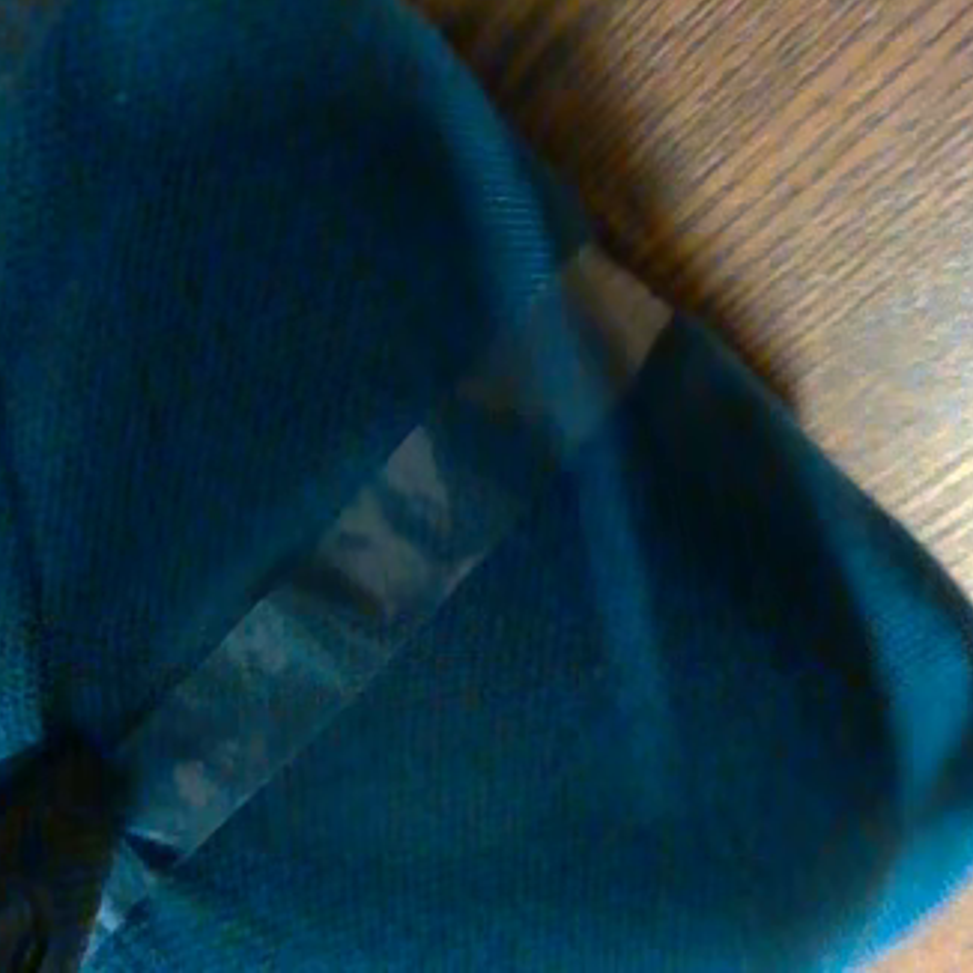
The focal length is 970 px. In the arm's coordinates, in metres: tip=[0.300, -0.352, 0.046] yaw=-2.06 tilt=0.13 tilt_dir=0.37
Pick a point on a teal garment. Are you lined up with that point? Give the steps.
Teal garment: at (687, 759)
Going straight down, the gripper lands at: (594, 621)
Error right in the image ≈ 0.013 m
Error up in the image ≈ -0.019 m
Image right, in the arm's axes = (cos(yaw), sin(yaw)) = (cos(-2.06), sin(-2.06)) = (-0.470, -0.883)
Image up, in the arm's axes = (-sin(yaw), cos(yaw)) = (0.883, -0.470)
Move = error right × image right + error up × image up = 0.013 × (-0.470, -0.883) + (-0.019) × (0.883, -0.470) = (-0.023, -0.003) m
Target = tip + move = (0.300, -0.352) + (-0.023, -0.003) = (0.277, -0.355) m
Length of the move = √((-0.023)² + (-0.003)²) = 0.023 m
Lined up (within 0.02 m)? 0.023 ≥ 0.02, so no
